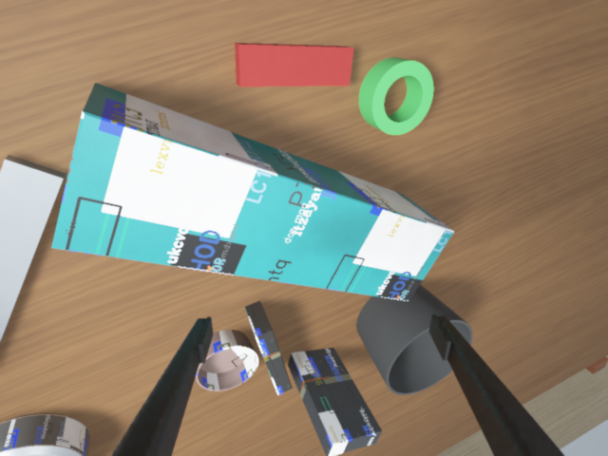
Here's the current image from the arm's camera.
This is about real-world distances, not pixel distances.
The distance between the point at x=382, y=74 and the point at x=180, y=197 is 15.8 centimetres.
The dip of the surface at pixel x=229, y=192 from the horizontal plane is 0°.
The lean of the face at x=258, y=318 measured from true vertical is 0°.
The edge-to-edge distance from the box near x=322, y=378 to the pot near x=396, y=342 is 2.6 centimetres.
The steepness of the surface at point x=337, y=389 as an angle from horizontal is 90°.
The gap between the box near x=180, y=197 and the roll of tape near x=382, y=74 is 4.2 centimetres.
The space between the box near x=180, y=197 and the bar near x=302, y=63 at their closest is 3.0 centimetres.
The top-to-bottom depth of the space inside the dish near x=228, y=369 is 1.8 centimetres.
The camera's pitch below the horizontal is 52°.
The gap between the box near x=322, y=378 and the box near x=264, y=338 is 1.1 centimetres.
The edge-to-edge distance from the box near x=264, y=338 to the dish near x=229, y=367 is 0.5 centimetres.
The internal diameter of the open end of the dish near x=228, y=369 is 5.2 centimetres.
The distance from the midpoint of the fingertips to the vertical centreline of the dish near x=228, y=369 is 17.0 centimetres.
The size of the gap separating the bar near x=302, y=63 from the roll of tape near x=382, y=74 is 1.6 centimetres.
